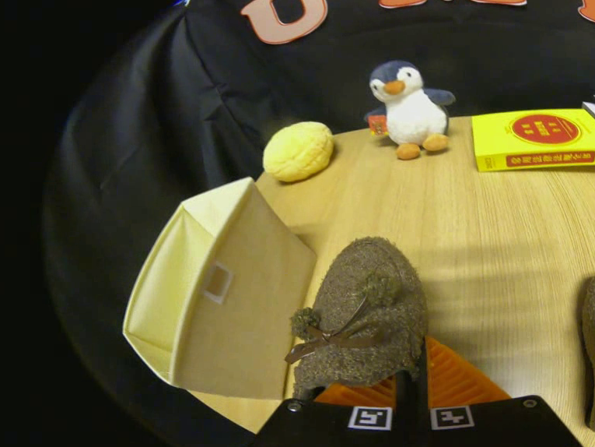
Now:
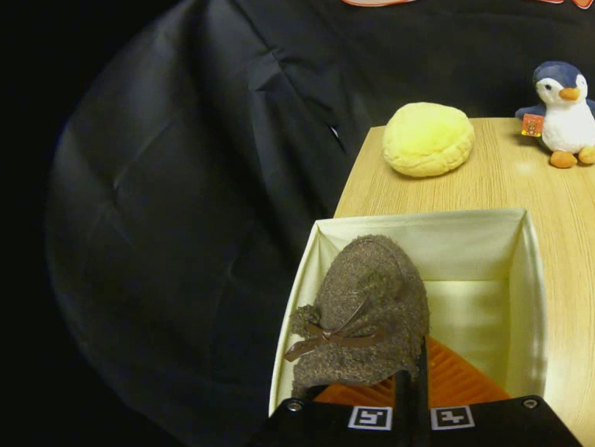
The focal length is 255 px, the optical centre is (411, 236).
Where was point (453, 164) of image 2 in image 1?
[309, 168]
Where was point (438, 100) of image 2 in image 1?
[342, 118]
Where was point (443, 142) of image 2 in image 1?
[294, 150]
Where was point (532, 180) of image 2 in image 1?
[372, 173]
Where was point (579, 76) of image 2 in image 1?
[404, 69]
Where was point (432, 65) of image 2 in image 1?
[330, 89]
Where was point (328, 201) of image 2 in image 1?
hidden
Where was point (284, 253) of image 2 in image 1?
hidden
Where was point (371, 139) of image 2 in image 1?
hidden
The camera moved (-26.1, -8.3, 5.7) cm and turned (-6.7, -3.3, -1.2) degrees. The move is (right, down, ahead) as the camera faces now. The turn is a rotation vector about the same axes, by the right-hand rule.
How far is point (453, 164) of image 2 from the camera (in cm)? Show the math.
In image 1: (309, 168)
Lens distortion: too large to triangulate
Estimated depth ≈ 43.1 cm
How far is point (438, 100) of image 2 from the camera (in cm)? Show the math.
In image 1: (342, 118)
Lens distortion: too large to triangulate
Estimated depth ≈ 65.8 cm
